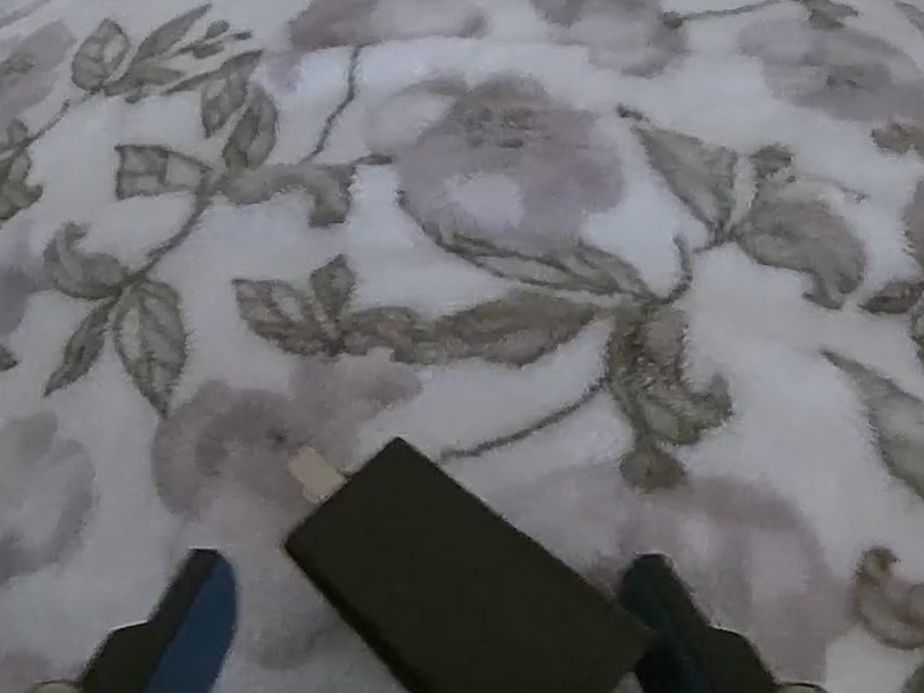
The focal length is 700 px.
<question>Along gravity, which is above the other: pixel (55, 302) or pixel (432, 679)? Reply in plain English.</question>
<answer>The one that's higher is pixel (432, 679).</answer>
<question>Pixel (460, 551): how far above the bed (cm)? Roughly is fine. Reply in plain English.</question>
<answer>Relative to the bed, the height of pixel (460, 551) is 4 cm.</answer>
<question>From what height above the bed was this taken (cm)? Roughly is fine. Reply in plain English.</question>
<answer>The lens's height over the bed is 13 cm.</answer>
